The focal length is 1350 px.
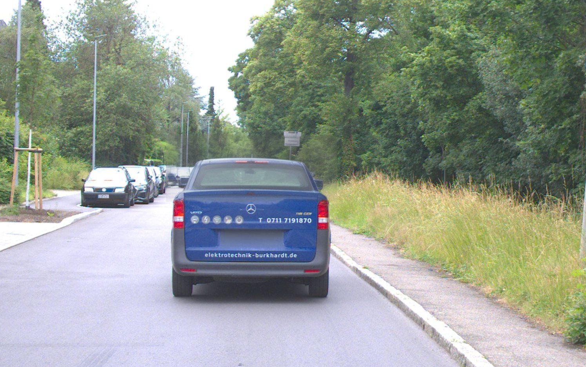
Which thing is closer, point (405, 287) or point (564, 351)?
point (564, 351)

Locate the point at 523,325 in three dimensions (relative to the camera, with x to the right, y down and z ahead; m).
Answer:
(2.40, 1.47, 13.95)

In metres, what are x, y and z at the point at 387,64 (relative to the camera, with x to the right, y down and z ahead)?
(4.73, -5.89, 67.18)

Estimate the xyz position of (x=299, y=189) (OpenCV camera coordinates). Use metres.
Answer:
(0.08, 0.07, 14.71)

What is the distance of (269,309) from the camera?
52.7 feet

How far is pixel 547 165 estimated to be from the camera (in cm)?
4358

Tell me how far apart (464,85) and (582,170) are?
33.7ft

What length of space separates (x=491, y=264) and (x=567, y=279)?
16.2ft

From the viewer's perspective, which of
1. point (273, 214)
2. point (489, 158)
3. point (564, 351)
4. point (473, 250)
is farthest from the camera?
point (489, 158)

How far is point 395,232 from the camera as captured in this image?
29856 millimetres

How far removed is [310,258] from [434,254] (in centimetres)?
916

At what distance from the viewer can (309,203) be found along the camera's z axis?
14.9 metres

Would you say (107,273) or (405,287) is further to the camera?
(107,273)

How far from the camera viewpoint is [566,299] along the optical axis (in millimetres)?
13326

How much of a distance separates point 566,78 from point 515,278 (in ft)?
63.6

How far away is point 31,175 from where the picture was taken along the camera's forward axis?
150 feet

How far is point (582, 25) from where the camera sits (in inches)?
1513

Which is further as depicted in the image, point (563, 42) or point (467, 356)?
point (563, 42)

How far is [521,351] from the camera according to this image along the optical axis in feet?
39.2

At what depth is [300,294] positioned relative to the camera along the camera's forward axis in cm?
1586

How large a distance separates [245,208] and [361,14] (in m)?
52.4

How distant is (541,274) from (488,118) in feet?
116

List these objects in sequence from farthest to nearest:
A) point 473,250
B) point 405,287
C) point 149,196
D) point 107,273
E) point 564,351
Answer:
point 149,196, point 107,273, point 473,250, point 405,287, point 564,351
